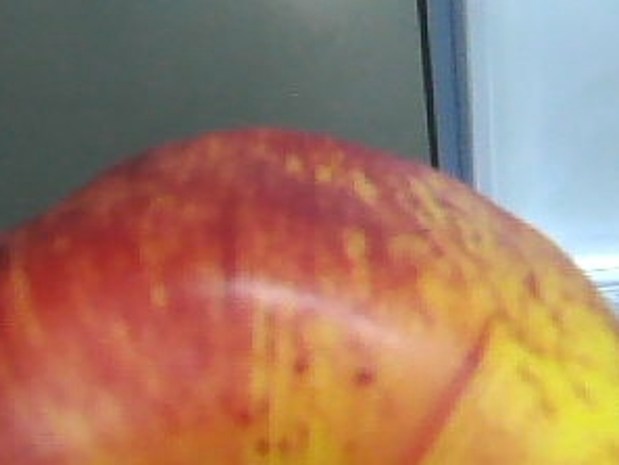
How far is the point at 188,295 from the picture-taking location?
0.07 metres

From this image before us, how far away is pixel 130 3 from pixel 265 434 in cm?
261.9

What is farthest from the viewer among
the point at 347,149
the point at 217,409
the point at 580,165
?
the point at 580,165

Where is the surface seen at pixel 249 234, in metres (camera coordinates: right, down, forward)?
(-0.004, 0.000, 0.077)

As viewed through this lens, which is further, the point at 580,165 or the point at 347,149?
the point at 580,165

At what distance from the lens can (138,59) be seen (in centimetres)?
240.4

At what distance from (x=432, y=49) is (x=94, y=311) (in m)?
0.66

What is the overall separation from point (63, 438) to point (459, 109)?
67.7 cm

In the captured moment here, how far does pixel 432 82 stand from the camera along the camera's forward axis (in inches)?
28.86

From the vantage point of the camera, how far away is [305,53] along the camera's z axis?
7.598 ft

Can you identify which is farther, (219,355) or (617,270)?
(617,270)

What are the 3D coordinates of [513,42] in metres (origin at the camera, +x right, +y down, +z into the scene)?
(0.137, -0.127, 0.687)

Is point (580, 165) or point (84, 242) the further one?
point (580, 165)

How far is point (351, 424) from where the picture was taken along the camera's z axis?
0.07 meters

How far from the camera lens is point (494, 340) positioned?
76 mm

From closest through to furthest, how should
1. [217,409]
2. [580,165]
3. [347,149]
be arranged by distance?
1. [217,409]
2. [347,149]
3. [580,165]

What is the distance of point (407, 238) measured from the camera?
0.08 meters

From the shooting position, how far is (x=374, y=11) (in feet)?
7.84

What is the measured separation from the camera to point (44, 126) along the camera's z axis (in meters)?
2.28

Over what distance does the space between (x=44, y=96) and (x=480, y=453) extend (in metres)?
2.39

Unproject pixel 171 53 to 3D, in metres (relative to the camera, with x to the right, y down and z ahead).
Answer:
(-0.325, -0.422, 2.395)
